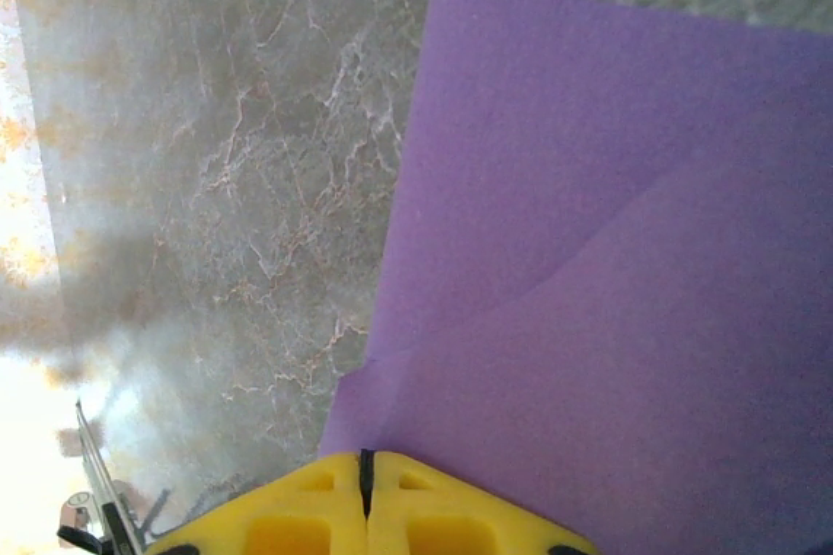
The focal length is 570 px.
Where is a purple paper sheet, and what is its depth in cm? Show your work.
Pixel: (602, 335)
Edges: (573, 527), (653, 11)
Size in pixels = sqrt((653 - 573)^2 + (527 - 11)^2) = 522 px
Real size ≈ 5.6 cm
Distance from the camera = focal length * real size / size in pixels = 570 * 5.6 / 522 = 6.1 cm
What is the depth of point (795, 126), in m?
0.04
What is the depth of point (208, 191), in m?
0.16
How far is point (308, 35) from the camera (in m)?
0.10
